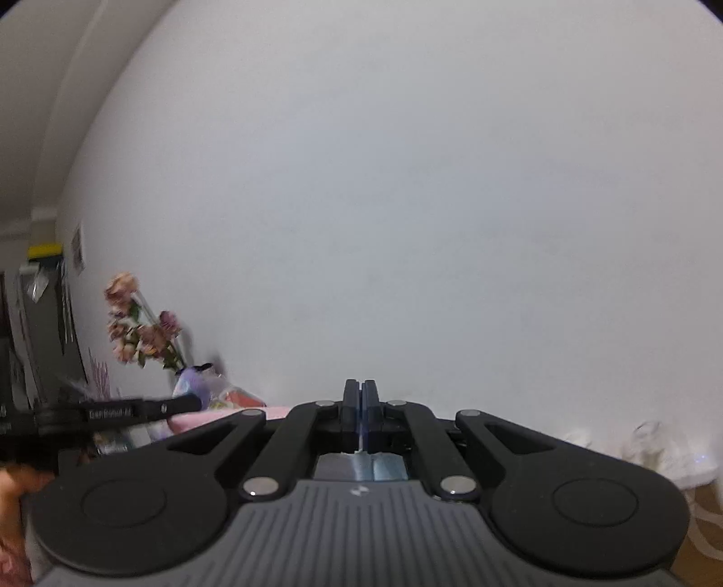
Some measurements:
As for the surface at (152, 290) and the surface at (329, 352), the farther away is the surface at (152, 290).
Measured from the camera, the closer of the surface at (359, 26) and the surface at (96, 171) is the surface at (359, 26).
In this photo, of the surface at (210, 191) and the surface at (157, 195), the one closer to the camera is the surface at (210, 191).
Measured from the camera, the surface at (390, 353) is 65 cm away.
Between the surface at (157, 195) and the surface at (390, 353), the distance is 102 cm.
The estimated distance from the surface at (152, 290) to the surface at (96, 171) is 111 cm.
